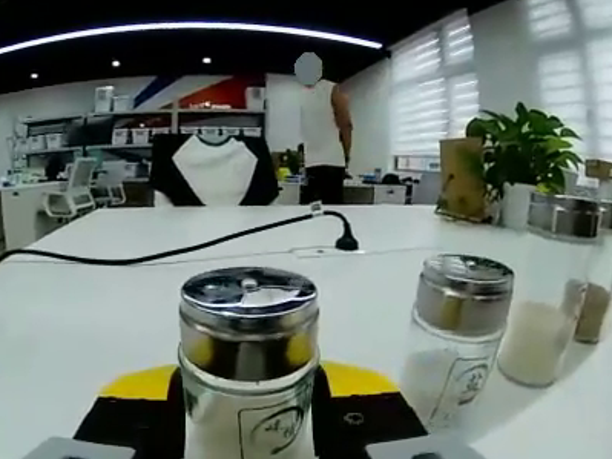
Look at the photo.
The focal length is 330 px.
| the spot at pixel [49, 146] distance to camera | 3.91 metres |
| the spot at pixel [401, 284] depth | 0.36 metres |
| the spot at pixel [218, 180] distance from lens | 1.09 metres |
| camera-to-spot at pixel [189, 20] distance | 2.90 metres |
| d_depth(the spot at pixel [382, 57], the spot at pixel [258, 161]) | 3.01 metres |
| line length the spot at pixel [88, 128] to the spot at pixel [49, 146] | 2.11 metres |
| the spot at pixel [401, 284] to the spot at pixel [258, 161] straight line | 0.92 metres |
